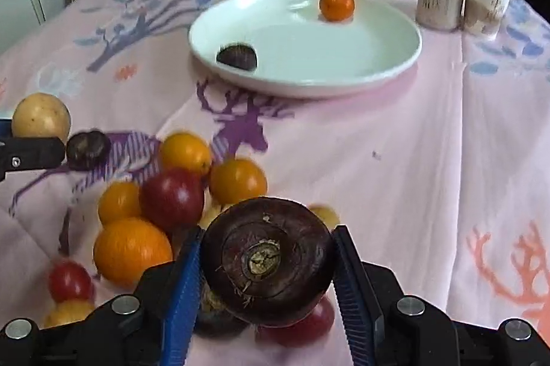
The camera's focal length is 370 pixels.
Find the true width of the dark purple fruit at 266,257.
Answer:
approx. 4.0 centimeters
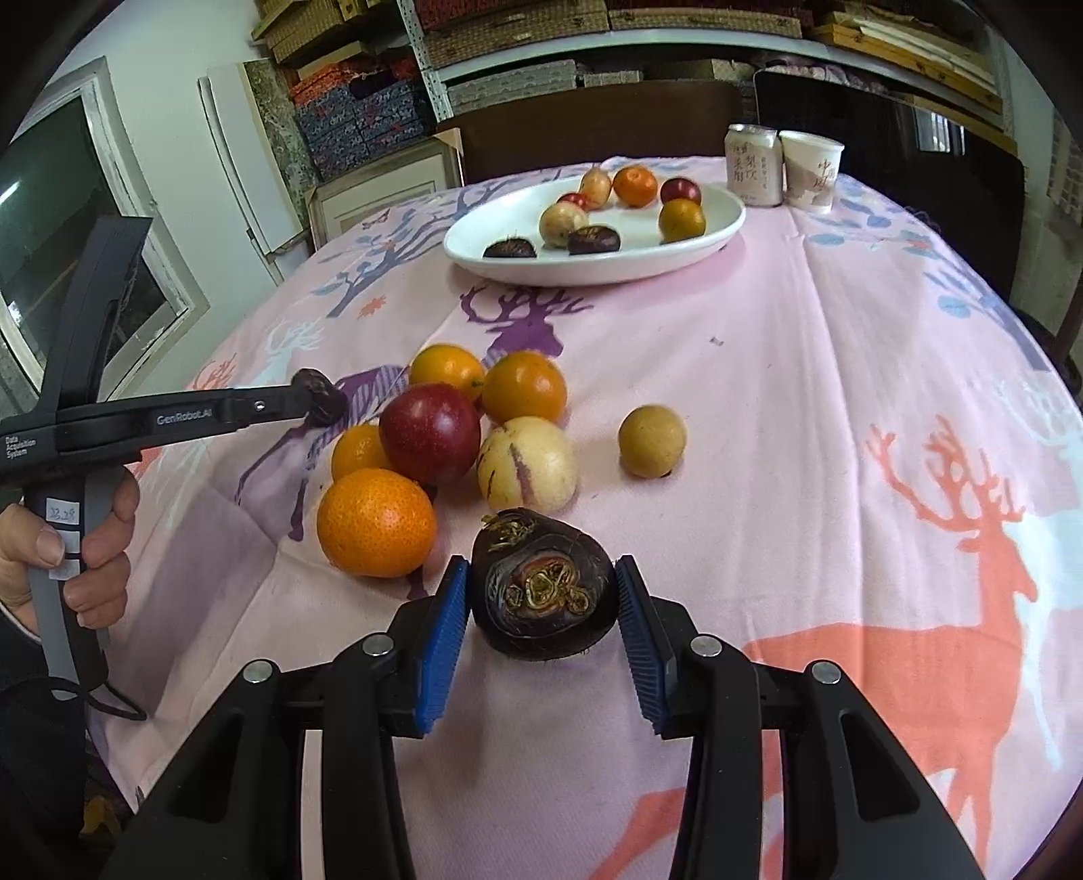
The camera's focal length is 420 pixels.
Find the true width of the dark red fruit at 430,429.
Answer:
approx. 3.8 centimeters
